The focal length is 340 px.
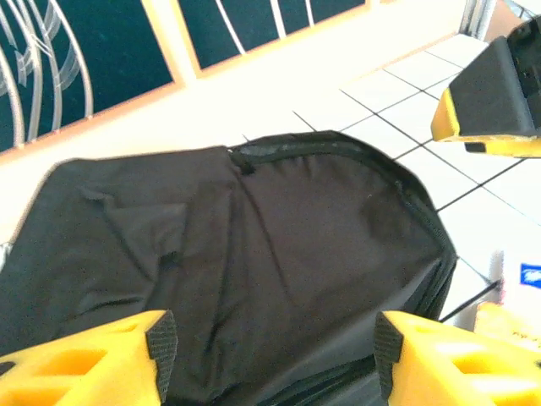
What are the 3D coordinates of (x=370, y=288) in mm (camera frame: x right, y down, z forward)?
(80, 65, 262)

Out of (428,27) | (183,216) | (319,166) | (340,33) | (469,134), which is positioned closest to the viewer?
(469,134)

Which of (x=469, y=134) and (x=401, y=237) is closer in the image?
(x=469, y=134)

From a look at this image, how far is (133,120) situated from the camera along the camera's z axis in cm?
49.5

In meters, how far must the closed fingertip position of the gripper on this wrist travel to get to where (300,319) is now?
0.184

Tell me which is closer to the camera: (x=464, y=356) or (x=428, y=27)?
(x=464, y=356)

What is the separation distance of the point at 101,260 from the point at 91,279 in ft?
0.064

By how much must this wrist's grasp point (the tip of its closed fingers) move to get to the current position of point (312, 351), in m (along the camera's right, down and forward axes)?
(0.027, 0.063, 0.127)

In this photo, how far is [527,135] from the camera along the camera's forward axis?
186 mm

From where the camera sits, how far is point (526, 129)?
0.596 ft

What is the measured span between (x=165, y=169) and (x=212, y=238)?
12.9 centimetres

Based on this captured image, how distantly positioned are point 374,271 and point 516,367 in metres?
0.215

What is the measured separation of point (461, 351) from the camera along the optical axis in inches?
2.83

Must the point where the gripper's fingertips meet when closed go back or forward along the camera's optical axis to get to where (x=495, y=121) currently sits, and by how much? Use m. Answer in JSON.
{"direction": "forward", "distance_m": 0.099}

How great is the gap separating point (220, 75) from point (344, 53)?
241 millimetres

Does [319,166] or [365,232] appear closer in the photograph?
[365,232]

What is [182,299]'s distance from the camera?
279 mm

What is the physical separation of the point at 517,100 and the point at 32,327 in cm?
37.9

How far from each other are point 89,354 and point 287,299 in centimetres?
22.1

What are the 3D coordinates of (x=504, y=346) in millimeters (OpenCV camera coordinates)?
(50, 30, 70)

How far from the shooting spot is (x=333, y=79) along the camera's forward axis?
62.2 centimetres

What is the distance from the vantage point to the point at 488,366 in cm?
6.8

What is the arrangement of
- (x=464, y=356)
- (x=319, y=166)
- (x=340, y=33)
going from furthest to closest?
(x=340, y=33) > (x=319, y=166) > (x=464, y=356)

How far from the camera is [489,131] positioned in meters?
0.196

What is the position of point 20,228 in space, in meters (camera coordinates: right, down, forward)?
(-0.253, 0.024, 0.337)

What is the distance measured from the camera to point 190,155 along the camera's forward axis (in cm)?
41.4

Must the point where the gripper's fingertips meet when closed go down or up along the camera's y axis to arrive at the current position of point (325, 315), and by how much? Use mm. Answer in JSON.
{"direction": "down", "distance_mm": 52}
